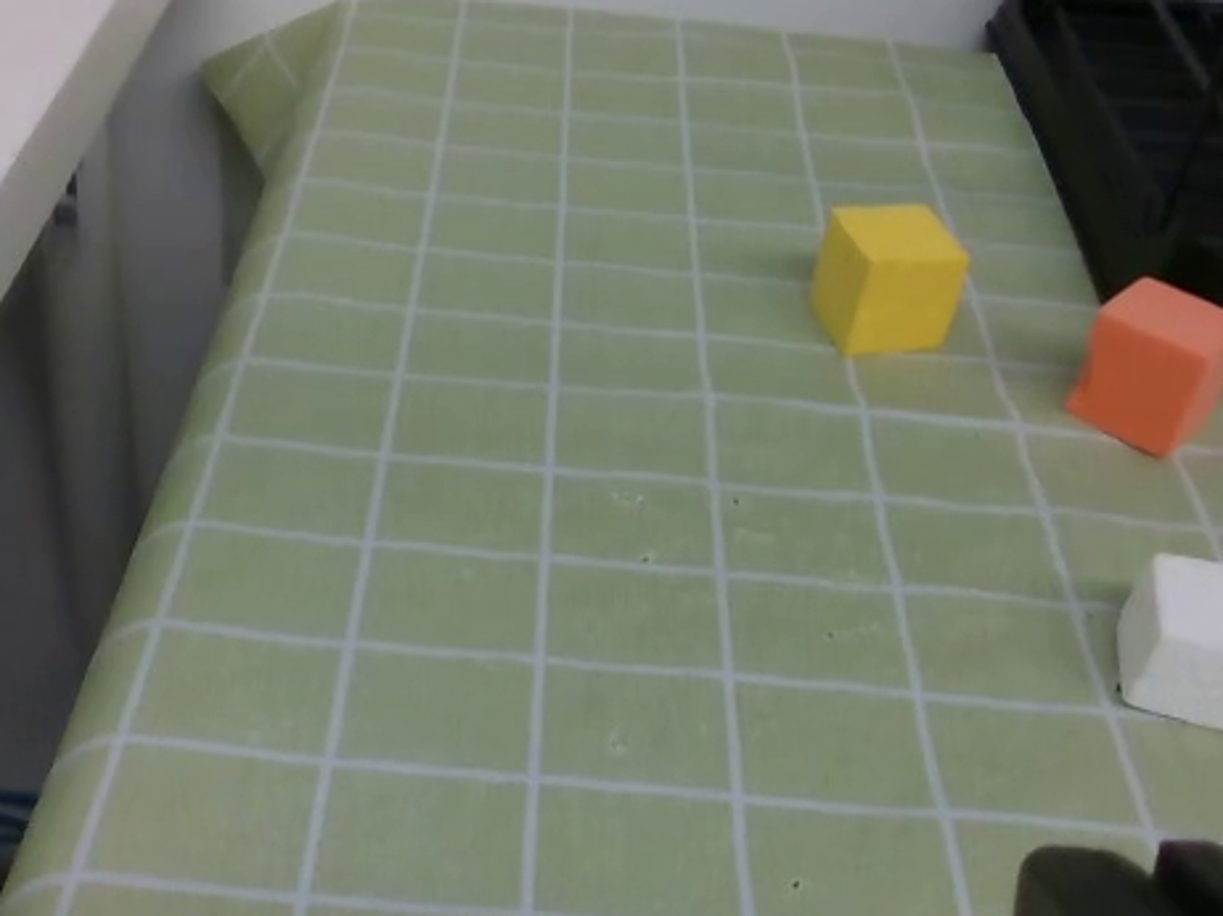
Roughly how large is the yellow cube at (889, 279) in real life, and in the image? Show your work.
Physical span ≈ 5.0 cm
Endpoints: (816, 279), (964, 279)
Span in the image = 964 - 816 = 148 px
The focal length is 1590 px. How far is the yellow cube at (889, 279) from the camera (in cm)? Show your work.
Distance from the camera = focal length × physical span / span in the image = 1590 × 5.0 / 148 = 53.7 cm
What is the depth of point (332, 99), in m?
0.68
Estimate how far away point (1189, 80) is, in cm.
71.1
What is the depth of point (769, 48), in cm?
75.8
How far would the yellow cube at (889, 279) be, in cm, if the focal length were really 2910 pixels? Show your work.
Distance from the camera = focal length × physical span / span in the image = 2910 × 5.0 / 148 = 98.3 cm
